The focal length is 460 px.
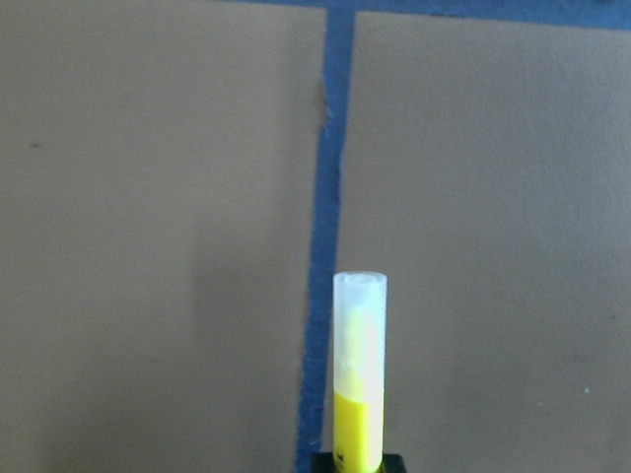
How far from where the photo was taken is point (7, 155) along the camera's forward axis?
0.564 ft

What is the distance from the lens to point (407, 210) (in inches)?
6.64

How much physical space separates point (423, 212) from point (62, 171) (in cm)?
13.6

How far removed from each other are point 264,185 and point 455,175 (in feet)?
0.23

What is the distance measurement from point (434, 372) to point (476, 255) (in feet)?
0.15

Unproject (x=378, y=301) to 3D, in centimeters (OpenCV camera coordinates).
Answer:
(1.8, 2.0, 13.6)

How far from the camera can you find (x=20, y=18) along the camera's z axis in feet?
0.55

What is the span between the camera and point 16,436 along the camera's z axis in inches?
7.22

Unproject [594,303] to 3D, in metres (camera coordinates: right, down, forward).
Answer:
(0.103, 0.025, 0.170)

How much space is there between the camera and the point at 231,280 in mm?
174

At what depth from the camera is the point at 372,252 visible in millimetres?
170

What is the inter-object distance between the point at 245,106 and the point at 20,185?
0.300 ft

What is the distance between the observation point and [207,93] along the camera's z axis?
6.57 inches

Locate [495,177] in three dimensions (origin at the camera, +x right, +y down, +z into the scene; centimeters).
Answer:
(6.5, -2.1, 16.6)

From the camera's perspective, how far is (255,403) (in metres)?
0.18

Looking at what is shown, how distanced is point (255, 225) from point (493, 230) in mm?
88

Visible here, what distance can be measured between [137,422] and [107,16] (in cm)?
15.5

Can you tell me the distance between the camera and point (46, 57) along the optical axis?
167mm
